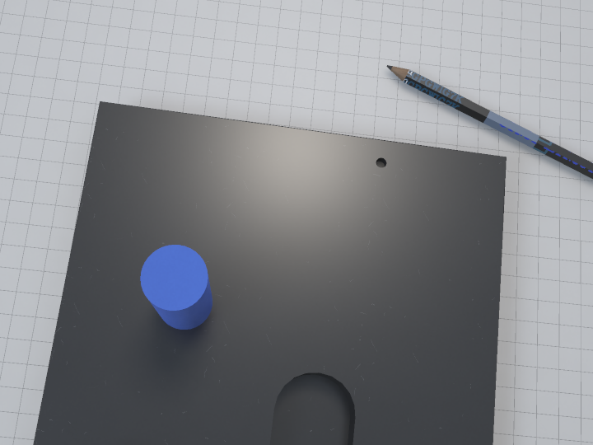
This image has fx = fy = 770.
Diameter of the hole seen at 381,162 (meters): 0.005
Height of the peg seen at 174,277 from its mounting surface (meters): 0.058
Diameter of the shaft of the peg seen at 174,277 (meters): 0.023
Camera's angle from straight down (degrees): 15
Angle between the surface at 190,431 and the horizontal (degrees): 0
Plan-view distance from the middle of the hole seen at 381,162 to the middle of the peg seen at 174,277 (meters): 0.104
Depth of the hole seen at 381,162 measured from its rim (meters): 0.005
